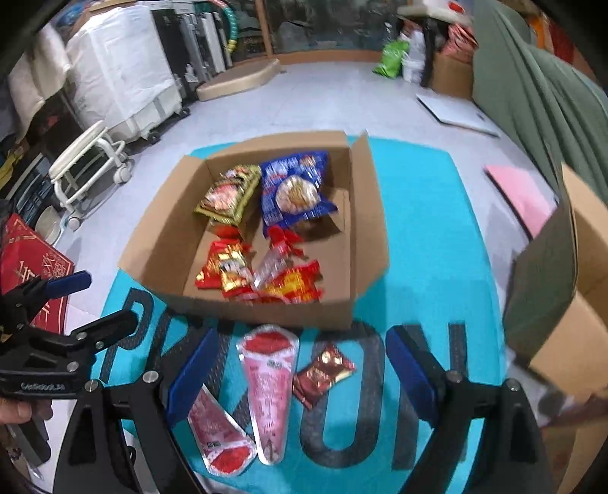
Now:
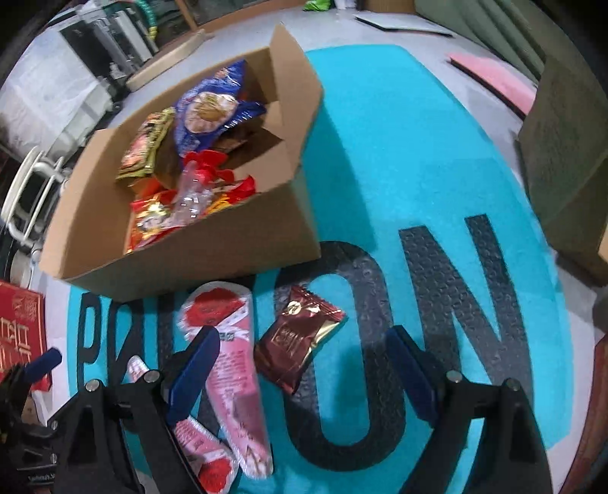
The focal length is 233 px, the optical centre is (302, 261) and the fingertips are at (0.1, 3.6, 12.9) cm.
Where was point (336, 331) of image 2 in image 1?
[348, 378]
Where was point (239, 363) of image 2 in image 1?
[281, 383]
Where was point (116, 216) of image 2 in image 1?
[189, 241]
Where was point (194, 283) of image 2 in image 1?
[254, 321]
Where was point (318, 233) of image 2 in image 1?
[352, 315]
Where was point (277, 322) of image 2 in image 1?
[313, 363]
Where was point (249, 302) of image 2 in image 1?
[296, 346]
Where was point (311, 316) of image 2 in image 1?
[335, 365]
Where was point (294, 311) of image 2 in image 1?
[325, 359]
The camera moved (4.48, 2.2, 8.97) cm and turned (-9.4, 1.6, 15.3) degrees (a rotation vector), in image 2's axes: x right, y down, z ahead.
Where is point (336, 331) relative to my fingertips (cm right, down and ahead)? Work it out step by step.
In image 1: (348, 378)
Lens distortion: too large to triangulate
Depth by eye ~ 15.1 cm
Right of the camera ~ 2.3 cm
Down from the camera ~ 4.7 cm
From the fingertips = (right, down, depth) - fingertips = (2.3, 4.7, 15.1) - (0.1, 3.6, 12.9) = (2.2, 1.1, 2.2) cm
Would closing now pinch that exact spot? no
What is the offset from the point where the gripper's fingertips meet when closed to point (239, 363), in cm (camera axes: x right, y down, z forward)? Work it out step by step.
In image 1: (281, 383)
Lens distortion: too large to triangulate
Depth by eye ~ 14.9 cm
Right of the camera ~ -4.4 cm
Down from the camera ~ 7.2 cm
From the fingertips = (right, down, depth) - fingertips = (-4.4, 7.2, 14.9) - (0.1, 3.6, 12.9) = (-4.5, 3.6, 2.0) cm
Would closing now pinch that exact spot? no
